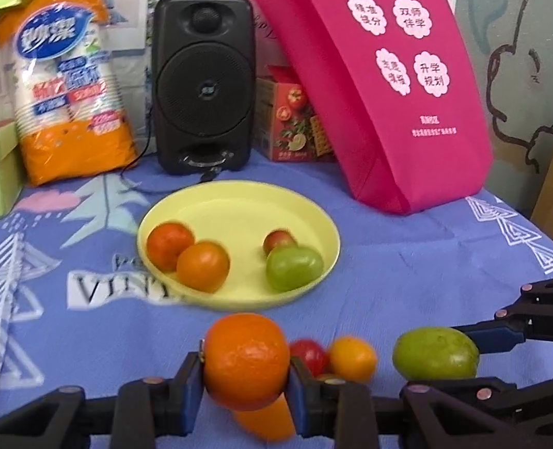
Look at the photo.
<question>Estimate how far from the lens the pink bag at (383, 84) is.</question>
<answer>The camera is 474 mm from the pink bag at (383, 84).</answer>
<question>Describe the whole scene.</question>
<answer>A table covered with a patterned blue cloth holds a yellow plate with orange, red and green fruit, and more fruit sits in front of it. Black gripper jaws hold an orange fruit in the foreground, and another gripper on the right is at a green fruit. A black speaker, a pink bag and some packaged goods stand at the back.</answer>
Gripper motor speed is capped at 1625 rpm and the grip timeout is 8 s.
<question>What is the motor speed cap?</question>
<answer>The gripper motor speed is capped at 1625 rpm.</answer>
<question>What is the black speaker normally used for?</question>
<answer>It is used to play sound, such as music or speech.</answer>
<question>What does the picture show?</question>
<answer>Black grippers are at work over a table with a blue cloth, where fruit lies on and around a yellow plate.</answer>
